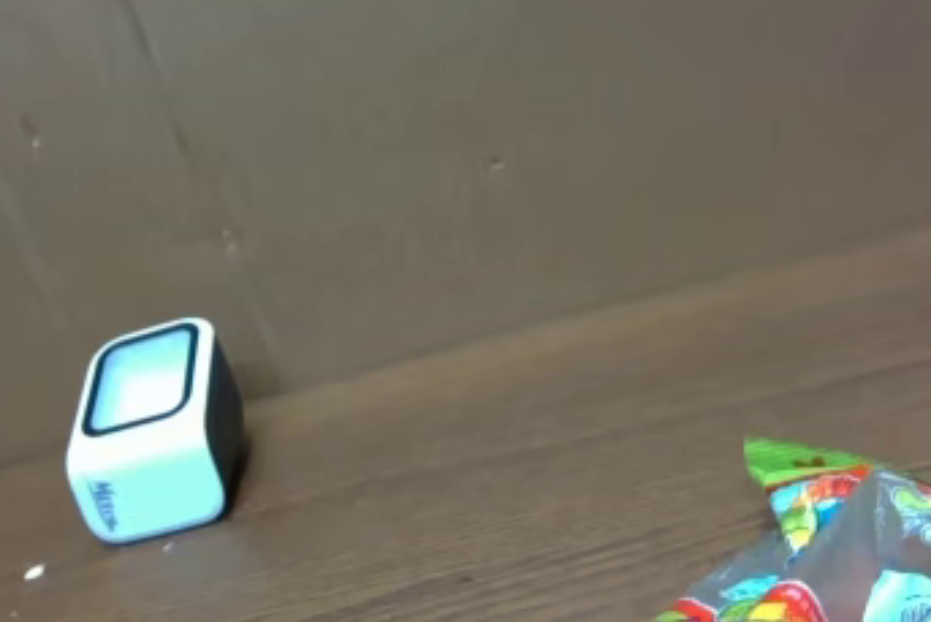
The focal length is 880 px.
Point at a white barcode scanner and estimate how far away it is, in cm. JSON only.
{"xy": [158, 435], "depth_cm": 50.7}
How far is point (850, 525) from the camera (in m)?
0.296
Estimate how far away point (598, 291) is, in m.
0.620
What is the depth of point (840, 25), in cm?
53.5
